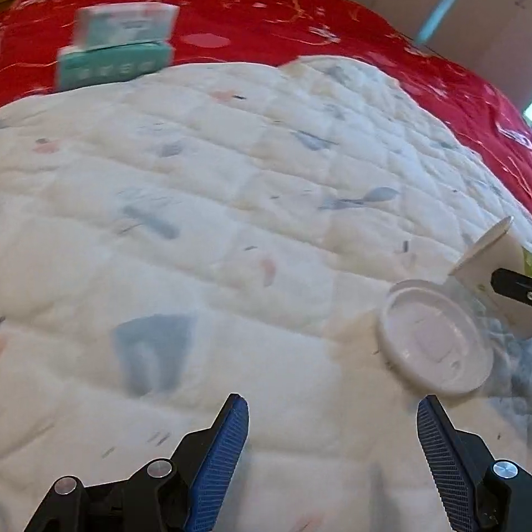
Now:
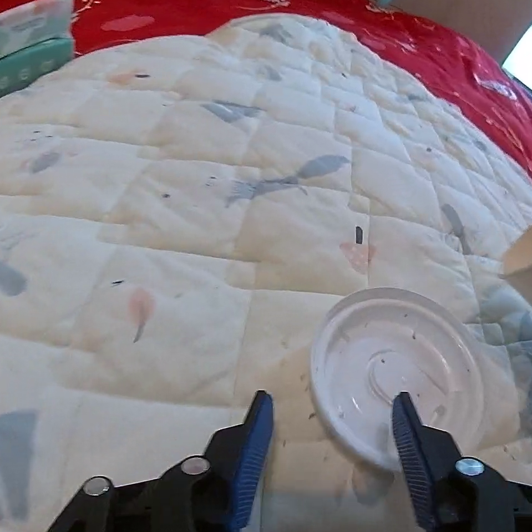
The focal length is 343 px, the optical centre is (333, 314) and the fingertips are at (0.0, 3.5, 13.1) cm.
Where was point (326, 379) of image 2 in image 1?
[388, 329]
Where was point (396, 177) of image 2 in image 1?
[431, 209]
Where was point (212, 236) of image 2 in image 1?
[309, 231]
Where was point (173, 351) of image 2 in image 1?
[290, 297]
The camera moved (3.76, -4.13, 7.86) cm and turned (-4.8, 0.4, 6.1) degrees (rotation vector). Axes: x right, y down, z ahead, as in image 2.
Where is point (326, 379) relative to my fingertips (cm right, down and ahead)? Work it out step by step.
Match in image 1: (388, 329)
Lens distortion: small
With the camera's turn undone = (388, 329) rotated by (4.8, -0.4, -6.1) degrees = (385, 294)
Parallax in y = 294 - 379 = -85 px
Pixels from centre = 294 - 314 = -20 px
Depth = (focal length * move down - pixels from centre * move ahead) / parallax = (343 * (-4.13) - (-20) * 7.86) / (-85) = (-1416.59 - (-157.2)) / (-85) = -1259.39 / (-85) = 14.8 cm
Right of the camera = (x - centre x) * depth / focal length = (326 - 333) * 14.8 / 343 = -0.3 cm
Down from the camera = (y - centre y) * depth / focal length = (379 - 314) * 14.8 / 343 = 2.8 cm
From the fingertips = (right, down, depth) - fingertips = (-0.3, 2.8, 14.8) - (0.0, 3.5, 13.1) = (-0.3, -0.7, 1.7) cm
Between the fingers? no
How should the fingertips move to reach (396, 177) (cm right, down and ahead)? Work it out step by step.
Match in image 1: (431, 209)
Lens distortion: too large to triangulate
Depth ≈ 25.8 cm
Right of the camera ≈ 5.1 cm
Down from the camera ≈ -11.1 cm
From the fingertips = (right, down, depth) - fingertips = (5.1, -11.1, 25.8) - (0.0, 3.5, 13.1) = (5.1, -14.6, 12.7) cm
Between the fingers? no
